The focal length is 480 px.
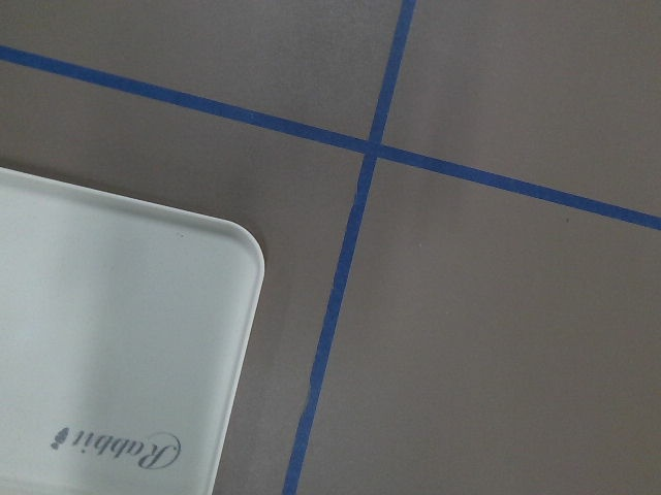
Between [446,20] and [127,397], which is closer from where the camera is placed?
[127,397]

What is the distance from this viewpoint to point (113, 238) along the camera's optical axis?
0.338m

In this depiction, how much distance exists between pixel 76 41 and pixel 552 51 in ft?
1.172

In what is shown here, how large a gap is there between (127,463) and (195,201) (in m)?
0.193

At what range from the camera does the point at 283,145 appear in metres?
0.354

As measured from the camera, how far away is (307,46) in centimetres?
35.6

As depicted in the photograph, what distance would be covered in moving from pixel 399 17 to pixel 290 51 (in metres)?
0.087

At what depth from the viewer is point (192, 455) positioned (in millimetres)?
342

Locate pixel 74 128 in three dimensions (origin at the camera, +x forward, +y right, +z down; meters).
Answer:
(0.340, -0.183, -0.084)

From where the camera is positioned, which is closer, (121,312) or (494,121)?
(121,312)

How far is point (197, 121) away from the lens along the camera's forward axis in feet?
1.141

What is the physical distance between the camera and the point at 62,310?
334 millimetres

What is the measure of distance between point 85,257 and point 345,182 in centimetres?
19.4

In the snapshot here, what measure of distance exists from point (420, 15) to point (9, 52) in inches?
11.81

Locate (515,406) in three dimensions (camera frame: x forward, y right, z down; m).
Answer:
(0.371, 0.144, 0.126)

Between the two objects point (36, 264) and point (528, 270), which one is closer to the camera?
point (36, 264)

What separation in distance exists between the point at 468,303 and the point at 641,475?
20.2 cm

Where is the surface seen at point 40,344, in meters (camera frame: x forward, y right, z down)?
(0.333, -0.203, 0.070)

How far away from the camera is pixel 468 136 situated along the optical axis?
1.205 ft

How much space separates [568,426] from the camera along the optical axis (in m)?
0.375

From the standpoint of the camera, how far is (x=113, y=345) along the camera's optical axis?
337 mm
